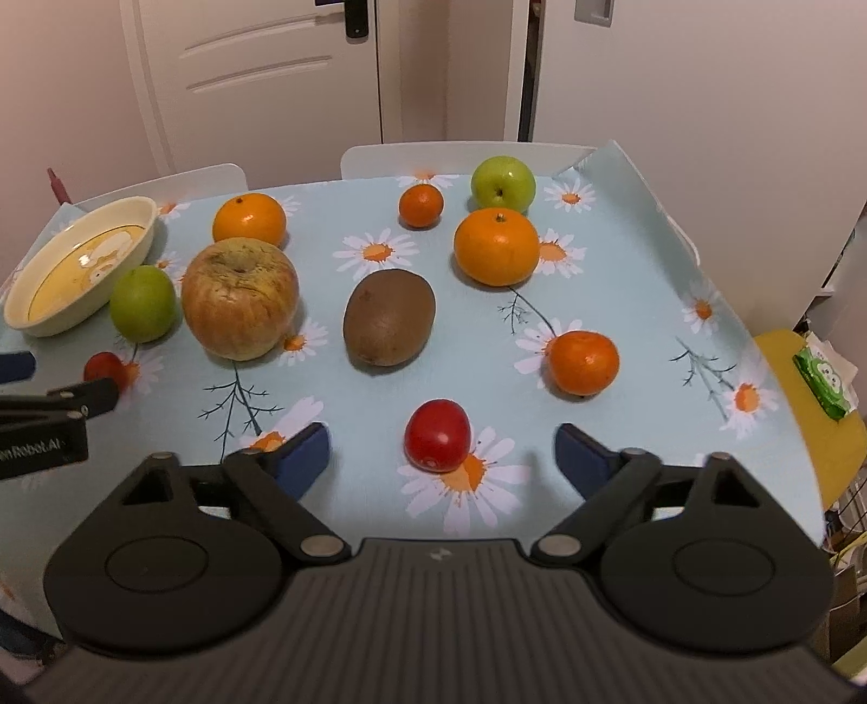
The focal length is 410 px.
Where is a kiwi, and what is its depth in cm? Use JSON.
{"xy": [389, 314], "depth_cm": 21.0}
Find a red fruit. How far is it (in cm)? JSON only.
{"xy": [438, 438], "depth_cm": 17.3}
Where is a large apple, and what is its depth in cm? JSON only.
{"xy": [239, 292], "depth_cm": 19.0}
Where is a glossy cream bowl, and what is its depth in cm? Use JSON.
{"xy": [136, 211], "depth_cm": 33.3}
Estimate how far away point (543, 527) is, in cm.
16.4
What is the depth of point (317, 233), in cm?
32.4
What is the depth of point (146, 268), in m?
0.220
